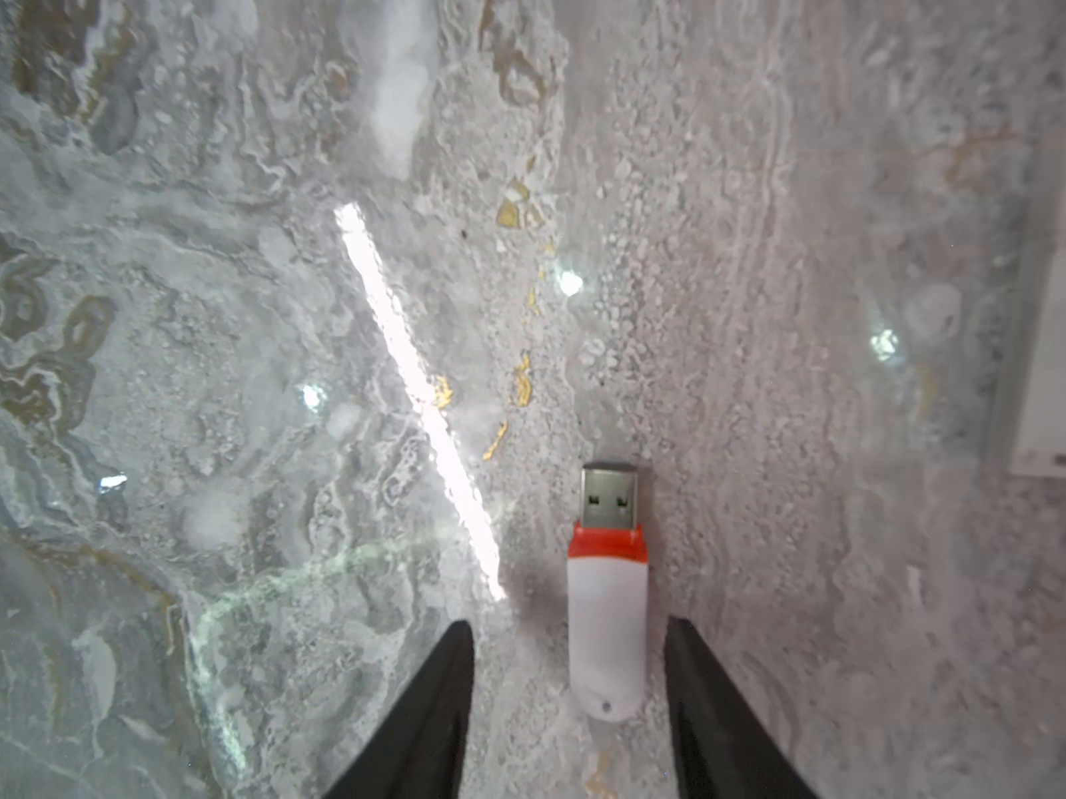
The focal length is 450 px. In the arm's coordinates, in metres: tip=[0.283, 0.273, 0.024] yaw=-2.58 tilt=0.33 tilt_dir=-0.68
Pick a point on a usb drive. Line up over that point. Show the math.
Usb drive: pixel (605, 624)
Spot straight below the gripper: (569, 636)
Offset right in the picture ≈ 0.007 m
Offset up in the picture ≈ 0.004 m
Picture right, in the arm's axes = (cos(yaw), sin(yaw)) = (cos(-2.58), sin(-2.58)) = (-0.846, -0.533)
Picture up, in the arm's axes = (-sin(yaw), cos(yaw)) = (0.533, -0.846)
Move = offset right × picture right + offset up × picture up = 0.007 × (-0.846, -0.533) + 0.004 × (0.533, -0.846) = (-0.004, -0.007) m
Target = tip + move = (0.283, 0.273) + (-0.004, -0.007) = (0.279, 0.266) m
Length of the move = √((-0.004)² + (-0.007)²) = 0.008 m
Lined up to begin with (within 0.02 m)? 0.008 < 0.02, so yes
